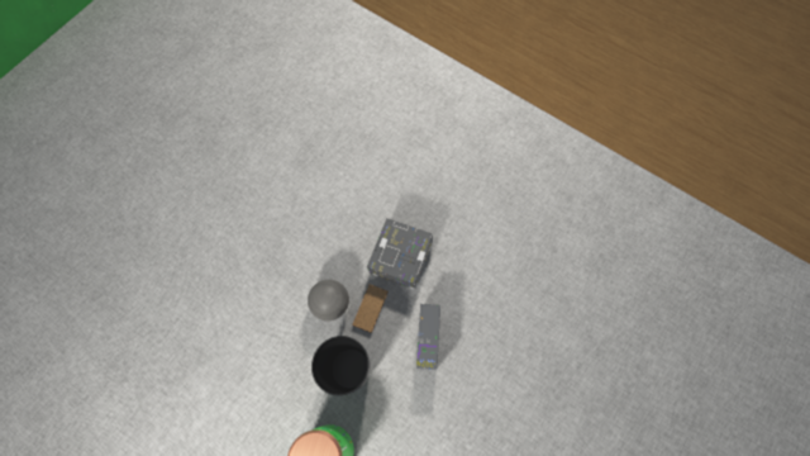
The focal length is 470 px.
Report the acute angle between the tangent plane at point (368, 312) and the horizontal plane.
about 0°
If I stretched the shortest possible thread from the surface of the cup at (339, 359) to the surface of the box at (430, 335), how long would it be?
about 6.7 cm
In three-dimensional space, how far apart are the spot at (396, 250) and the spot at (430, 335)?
about 14.7 cm
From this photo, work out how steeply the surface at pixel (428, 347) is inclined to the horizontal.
about 0°
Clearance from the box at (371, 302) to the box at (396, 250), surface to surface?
about 1.8 cm
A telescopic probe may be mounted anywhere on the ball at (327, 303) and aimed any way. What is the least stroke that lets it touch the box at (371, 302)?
about 2.0 cm
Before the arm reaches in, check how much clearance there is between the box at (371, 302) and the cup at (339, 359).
about 3.1 cm
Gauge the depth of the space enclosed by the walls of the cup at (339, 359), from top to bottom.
about 9.9 cm
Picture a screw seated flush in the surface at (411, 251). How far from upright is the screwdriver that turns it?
about 0°
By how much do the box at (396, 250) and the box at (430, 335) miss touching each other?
about 3.4 cm
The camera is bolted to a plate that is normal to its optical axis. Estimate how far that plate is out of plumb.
about 70°
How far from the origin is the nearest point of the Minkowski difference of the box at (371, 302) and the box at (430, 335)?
about 6.1 cm
